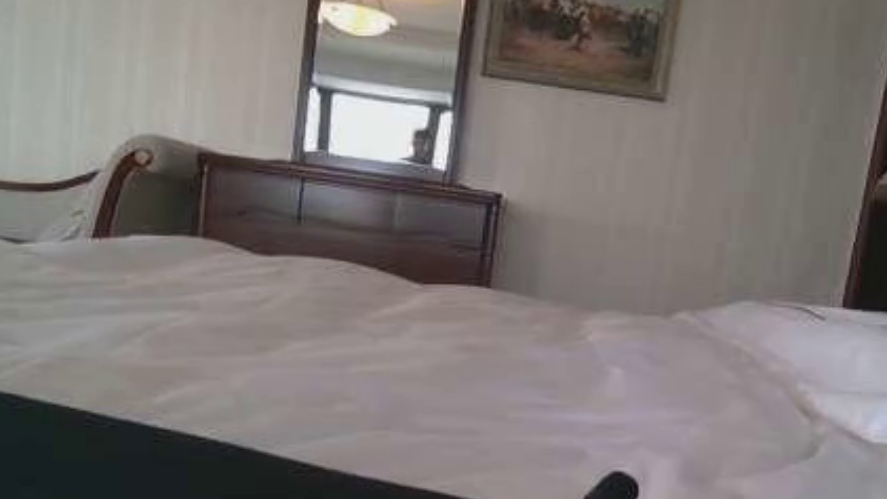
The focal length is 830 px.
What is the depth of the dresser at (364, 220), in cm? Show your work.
Actual span: about 114.0 cm
Endpoints: (202, 194), (497, 243)
Span in the image = sqrt((497 - 202)^2 + (243 - 194)^2) = 299 px
Depth = focal length * actual span / span in the image = 830 * 114.0 / 299 = 316.5 cm
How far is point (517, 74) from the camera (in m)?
3.54
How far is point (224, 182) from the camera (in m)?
3.13
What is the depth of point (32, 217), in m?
3.43
